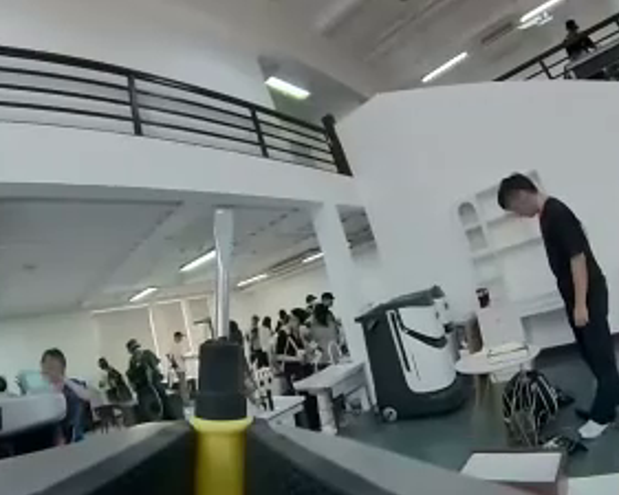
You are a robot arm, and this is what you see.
Query: Nearer to camera: the surface at (437, 432), or the surface at (459, 278)?
Result: surface at (437, 432)
Query: Could you check which is nearer to the camera, the surface at (82, 80) or the surface at (333, 56)?
Result: surface at (82, 80)
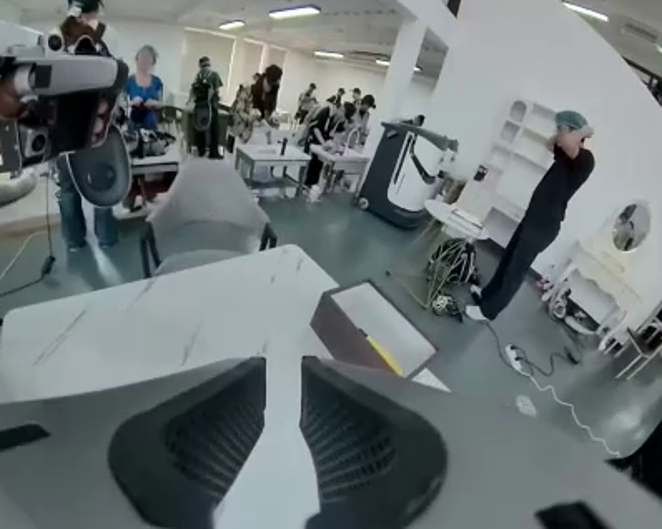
Query: Nearer to camera: the surface at (188, 278), or the surface at (381, 102)?
Result: surface at (188, 278)
Query: Could you check which is nearer to the camera, the yellow screwdriver located at (388, 360) or the surface at (483, 62)?
Result: yellow screwdriver located at (388, 360)
